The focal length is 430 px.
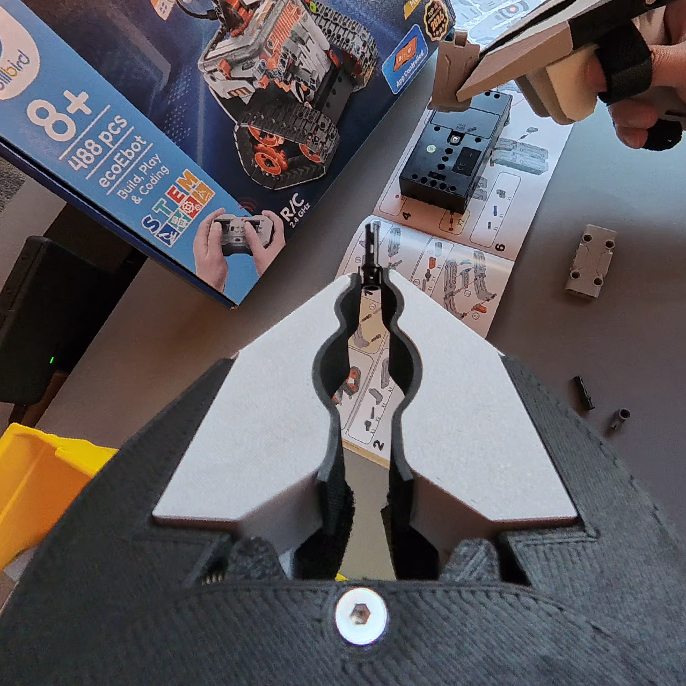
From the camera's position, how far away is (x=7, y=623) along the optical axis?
5.9cm

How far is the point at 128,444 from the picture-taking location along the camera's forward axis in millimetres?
81

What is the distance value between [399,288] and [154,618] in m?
0.089

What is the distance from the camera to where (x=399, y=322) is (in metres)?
0.106

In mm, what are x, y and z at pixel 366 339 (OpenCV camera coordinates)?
(20, -5, 333)

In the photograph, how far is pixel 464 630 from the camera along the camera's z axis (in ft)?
0.165

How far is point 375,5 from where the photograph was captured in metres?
0.307

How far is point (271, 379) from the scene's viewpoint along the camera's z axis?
0.092 metres

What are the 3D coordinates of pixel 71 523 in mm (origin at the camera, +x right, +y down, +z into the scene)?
(-40, 26, 70)

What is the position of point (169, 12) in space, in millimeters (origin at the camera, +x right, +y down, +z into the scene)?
(-98, -192, 244)

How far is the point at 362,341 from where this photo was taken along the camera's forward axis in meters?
0.333

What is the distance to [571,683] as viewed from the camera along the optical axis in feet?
0.150

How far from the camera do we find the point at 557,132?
341 mm
